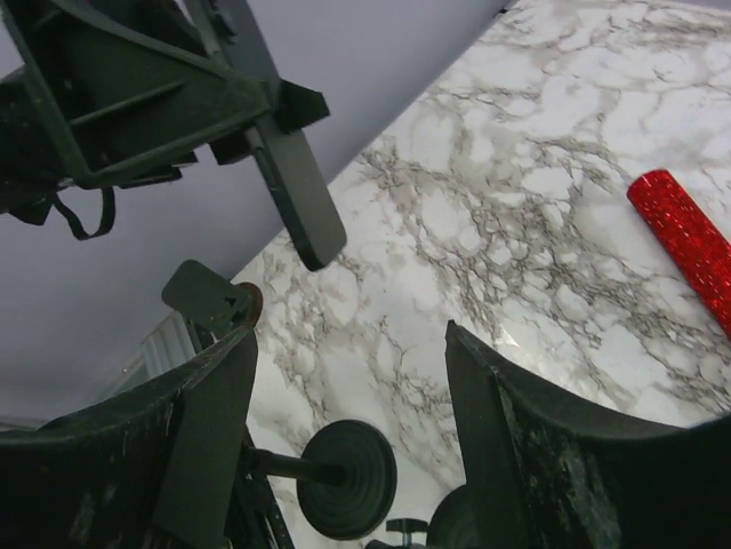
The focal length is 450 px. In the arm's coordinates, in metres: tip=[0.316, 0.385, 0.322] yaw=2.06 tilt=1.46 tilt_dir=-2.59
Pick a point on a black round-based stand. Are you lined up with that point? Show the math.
Black round-based stand: pixel (452, 528)
Spot straight below the gripper: (533, 470)
Offset right in the image ~ -0.070 m
Offset up in the image ~ -0.041 m
Image right, in the arm's axes = (cos(yaw), sin(yaw)) = (cos(2.06), sin(2.06)) = (-0.470, 0.883)
Image up, in the arm's axes = (-sin(yaw), cos(yaw)) = (-0.883, -0.470)
Move = offset right * image right + offset up * image up = -0.070 * (-0.470, 0.883) + (-0.041) * (-0.883, -0.470) = (0.069, -0.043) m
Target = tip + move = (0.316, 0.385) + (0.069, -0.043) = (0.385, 0.342) m
Length of the move = sqrt(0.069**2 + (-0.043)**2) = 0.081 m
Lined up (within 0.02 m)? 0.081 >= 0.02, so no
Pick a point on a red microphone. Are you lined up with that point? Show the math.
Red microphone: pixel (687, 233)
Spot straight below the gripper: (533, 470)
Offset right in the image ~ 0.164 m
Offset up in the image ~ 0.159 m
Image right, in the arm's axes = (cos(yaw), sin(yaw)) = (cos(2.06), sin(2.06)) = (-0.470, 0.883)
Image up, in the arm's axes = (-sin(yaw), cos(yaw)) = (-0.883, -0.470)
Move = offset right * image right + offset up * image up = 0.164 * (-0.470, 0.883) + 0.159 * (-0.883, -0.470) = (-0.217, 0.070) m
Target = tip + move = (0.316, 0.385) + (-0.217, 0.070) = (0.099, 0.455) m
Length of the move = sqrt((-0.217)**2 + 0.070**2) = 0.228 m
Lined up (within 0.02 m)? 0.228 >= 0.02, so no
